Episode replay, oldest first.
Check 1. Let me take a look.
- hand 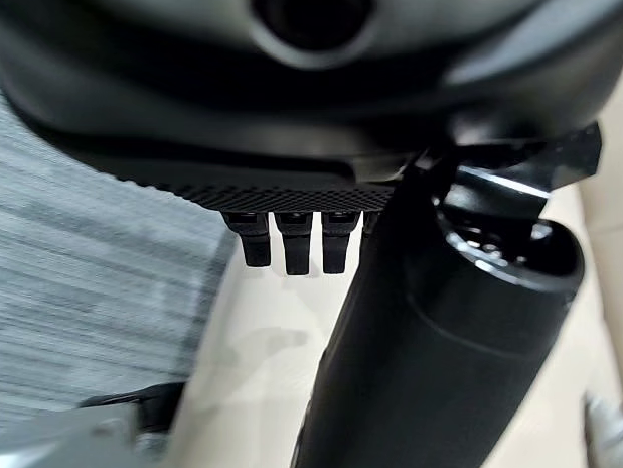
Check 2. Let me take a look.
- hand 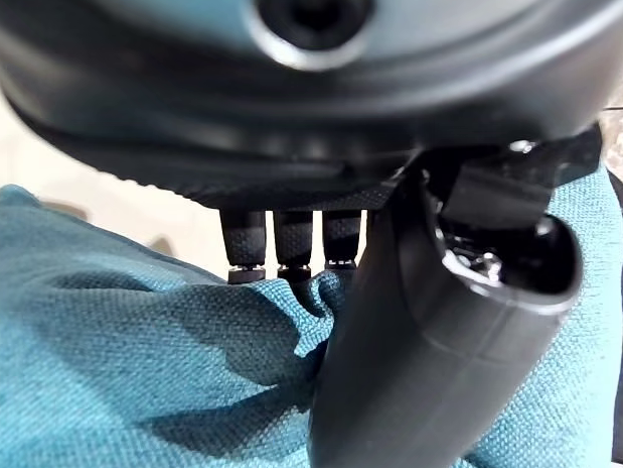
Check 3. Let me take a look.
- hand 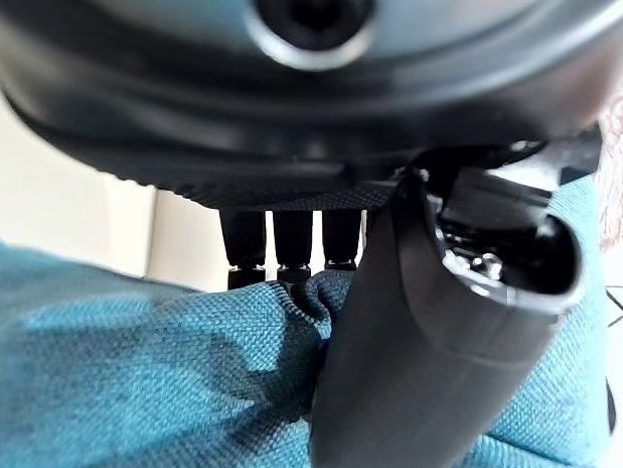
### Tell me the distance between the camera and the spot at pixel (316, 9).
46 millimetres

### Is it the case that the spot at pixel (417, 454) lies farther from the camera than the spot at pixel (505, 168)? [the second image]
yes

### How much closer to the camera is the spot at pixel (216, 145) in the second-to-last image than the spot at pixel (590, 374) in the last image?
34 millimetres

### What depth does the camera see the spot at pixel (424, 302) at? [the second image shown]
68 millimetres

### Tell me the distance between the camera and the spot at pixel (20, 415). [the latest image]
85 millimetres

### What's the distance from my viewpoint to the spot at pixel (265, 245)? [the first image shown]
153 millimetres

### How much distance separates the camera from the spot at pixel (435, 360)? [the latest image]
68 millimetres

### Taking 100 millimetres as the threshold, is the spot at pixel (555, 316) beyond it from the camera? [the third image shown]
no

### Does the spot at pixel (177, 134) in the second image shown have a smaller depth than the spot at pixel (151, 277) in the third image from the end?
yes

